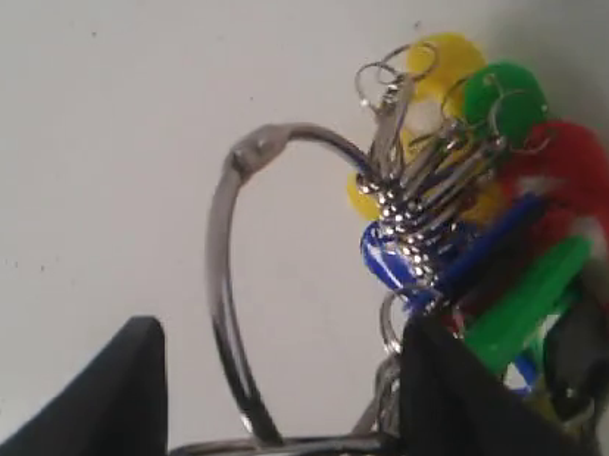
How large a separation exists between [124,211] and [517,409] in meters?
0.227

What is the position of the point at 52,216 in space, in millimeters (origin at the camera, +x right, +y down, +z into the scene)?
(-109, -5, 310)

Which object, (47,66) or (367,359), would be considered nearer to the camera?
(367,359)

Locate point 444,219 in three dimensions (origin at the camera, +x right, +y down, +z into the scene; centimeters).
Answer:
(3.8, -0.2, 20.1)

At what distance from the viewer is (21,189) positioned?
1.038 feet

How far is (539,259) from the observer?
7.77 inches

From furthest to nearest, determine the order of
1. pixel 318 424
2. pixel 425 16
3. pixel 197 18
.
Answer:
pixel 197 18
pixel 425 16
pixel 318 424

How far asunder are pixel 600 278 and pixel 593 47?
66 millimetres

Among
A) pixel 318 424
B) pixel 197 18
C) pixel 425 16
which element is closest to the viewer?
pixel 318 424

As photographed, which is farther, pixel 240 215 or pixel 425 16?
pixel 240 215

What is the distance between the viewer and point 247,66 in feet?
0.853

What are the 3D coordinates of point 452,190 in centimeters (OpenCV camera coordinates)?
(4.1, -1.0, 20.2)

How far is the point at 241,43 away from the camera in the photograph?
0.260m

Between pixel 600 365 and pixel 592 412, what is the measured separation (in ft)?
0.041

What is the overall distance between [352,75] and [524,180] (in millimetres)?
69

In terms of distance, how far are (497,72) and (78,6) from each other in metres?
0.177

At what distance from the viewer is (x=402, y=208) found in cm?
20.6

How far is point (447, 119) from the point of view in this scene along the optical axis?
0.211 metres

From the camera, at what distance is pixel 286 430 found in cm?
10.4

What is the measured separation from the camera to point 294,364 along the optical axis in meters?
0.099

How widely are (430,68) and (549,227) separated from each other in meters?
0.059

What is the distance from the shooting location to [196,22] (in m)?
0.268
